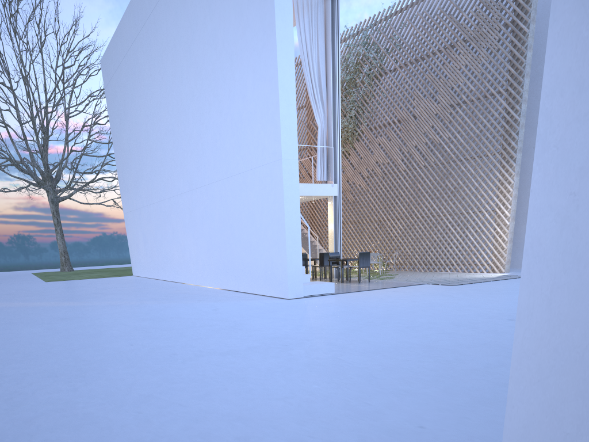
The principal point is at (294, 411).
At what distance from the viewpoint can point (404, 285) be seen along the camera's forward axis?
6.11 meters

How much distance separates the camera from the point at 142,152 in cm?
872

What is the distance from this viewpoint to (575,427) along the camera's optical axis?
0.65 metres

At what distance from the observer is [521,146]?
6771 millimetres

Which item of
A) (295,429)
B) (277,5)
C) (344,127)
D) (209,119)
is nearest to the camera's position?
(295,429)

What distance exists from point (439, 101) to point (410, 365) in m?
7.07

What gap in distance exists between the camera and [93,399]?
2.03 metres

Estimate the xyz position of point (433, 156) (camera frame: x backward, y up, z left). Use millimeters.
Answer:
(-7701, 4140, -2260)

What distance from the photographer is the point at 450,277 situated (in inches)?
274

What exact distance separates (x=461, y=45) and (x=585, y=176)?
839cm

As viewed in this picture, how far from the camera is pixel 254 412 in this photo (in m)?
1.78

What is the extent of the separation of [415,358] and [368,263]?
179 inches

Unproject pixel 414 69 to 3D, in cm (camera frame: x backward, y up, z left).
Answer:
(-762, 550, -193)

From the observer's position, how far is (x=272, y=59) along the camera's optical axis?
4.54 meters

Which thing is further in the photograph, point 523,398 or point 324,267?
point 324,267

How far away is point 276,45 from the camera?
4.43 m

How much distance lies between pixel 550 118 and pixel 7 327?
459cm

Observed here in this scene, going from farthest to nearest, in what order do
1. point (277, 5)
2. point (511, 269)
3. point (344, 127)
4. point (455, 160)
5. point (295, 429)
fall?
point (344, 127)
point (511, 269)
point (455, 160)
point (277, 5)
point (295, 429)

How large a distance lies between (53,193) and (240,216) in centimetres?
1149

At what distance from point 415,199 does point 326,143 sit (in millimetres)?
3303

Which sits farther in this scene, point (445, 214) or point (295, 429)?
point (445, 214)

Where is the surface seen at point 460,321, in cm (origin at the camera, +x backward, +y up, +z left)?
(-344, 65, -121)

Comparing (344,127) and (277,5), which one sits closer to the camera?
(277,5)
